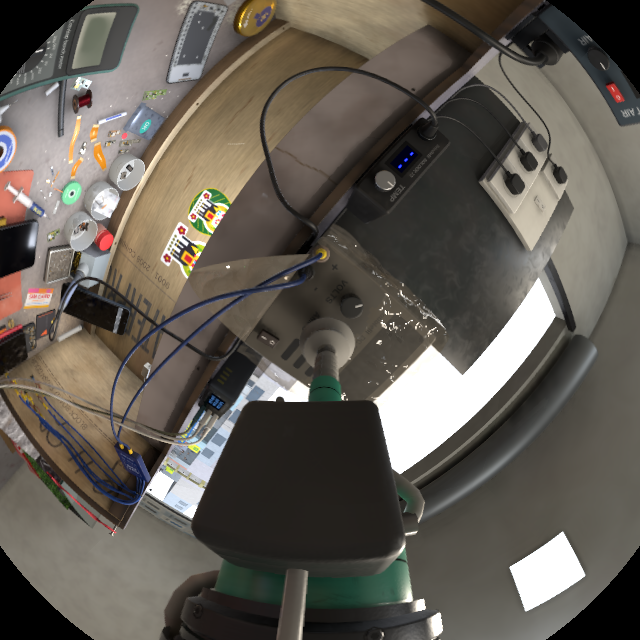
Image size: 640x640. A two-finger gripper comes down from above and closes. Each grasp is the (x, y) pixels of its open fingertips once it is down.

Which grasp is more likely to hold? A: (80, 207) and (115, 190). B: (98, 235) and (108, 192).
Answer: A

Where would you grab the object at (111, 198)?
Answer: [[90, 213], [107, 181]]

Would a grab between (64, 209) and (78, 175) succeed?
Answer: Yes

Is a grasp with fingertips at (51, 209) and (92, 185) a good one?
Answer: No

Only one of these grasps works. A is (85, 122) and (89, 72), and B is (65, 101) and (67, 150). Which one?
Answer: A

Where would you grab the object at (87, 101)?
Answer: [[80, 84], [80, 116]]

